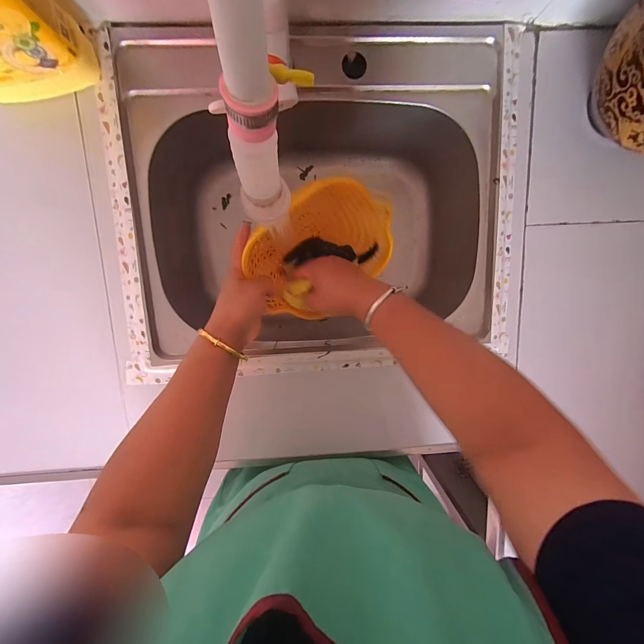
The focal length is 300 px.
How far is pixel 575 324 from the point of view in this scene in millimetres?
651

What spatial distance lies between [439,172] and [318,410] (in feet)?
1.566

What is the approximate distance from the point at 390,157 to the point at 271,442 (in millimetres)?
569

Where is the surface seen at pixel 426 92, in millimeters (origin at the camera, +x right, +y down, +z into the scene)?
(144, -314, 417)

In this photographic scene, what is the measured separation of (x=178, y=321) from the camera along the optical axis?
442 millimetres

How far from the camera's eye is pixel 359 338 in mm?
454

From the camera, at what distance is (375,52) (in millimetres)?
396

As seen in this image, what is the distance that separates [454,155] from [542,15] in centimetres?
17.5

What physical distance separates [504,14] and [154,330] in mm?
626

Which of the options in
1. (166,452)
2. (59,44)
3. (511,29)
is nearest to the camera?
(166,452)

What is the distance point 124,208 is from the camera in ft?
1.300

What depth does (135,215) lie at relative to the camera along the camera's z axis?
39.9 cm

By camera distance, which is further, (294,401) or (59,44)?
(294,401)

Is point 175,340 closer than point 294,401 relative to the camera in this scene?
Yes

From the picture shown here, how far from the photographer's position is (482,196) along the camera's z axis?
1.433 feet

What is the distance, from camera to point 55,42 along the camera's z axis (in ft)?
1.023

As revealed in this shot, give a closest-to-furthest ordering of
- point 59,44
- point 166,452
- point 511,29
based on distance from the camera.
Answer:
point 166,452, point 59,44, point 511,29

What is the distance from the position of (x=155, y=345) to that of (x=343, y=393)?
33.0 centimetres

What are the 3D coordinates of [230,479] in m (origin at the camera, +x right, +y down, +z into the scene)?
(-0.157, 0.271, 0.522)

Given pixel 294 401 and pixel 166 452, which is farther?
pixel 294 401

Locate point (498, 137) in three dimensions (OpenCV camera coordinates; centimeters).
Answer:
(24.0, -25.2, 41.5)

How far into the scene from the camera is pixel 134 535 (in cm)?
24.2

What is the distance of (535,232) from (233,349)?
707 millimetres
